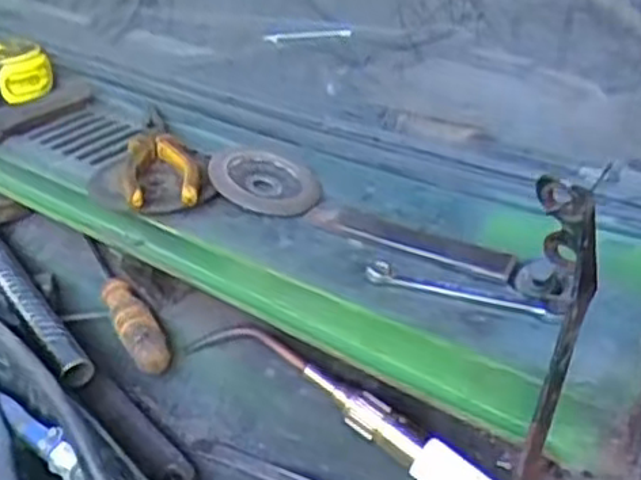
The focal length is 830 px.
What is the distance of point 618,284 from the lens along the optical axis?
1.768 ft

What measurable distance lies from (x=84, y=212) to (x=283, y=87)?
0.650 feet

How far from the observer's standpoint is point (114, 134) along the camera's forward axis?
677 mm

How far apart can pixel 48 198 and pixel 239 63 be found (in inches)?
8.12

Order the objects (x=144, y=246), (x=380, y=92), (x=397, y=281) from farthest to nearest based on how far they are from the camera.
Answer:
(x=380, y=92), (x=144, y=246), (x=397, y=281)

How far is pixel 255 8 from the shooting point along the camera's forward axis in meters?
0.736

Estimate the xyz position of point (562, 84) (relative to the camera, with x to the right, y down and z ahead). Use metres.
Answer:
(0.221, -0.142, 0.752)

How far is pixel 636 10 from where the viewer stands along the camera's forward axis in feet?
2.339

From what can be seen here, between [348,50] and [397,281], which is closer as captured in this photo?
[397,281]

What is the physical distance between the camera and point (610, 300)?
0.526 m

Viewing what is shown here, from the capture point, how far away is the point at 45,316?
1.904 feet

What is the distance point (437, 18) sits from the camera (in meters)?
0.682

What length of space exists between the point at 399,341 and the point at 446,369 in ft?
0.106

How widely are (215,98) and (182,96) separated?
3.1 cm

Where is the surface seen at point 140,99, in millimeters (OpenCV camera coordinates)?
(-153, -120, 716)

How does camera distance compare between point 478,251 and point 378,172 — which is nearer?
point 478,251

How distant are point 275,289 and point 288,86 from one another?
0.232 metres

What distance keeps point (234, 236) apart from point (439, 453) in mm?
196

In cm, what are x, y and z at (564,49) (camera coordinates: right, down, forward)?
(20.5, -16.1, 69.4)

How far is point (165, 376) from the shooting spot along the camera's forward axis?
1.929ft

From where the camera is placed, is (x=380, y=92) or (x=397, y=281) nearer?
(x=397, y=281)

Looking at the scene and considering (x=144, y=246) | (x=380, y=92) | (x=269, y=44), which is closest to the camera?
(x=144, y=246)

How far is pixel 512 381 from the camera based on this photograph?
469mm
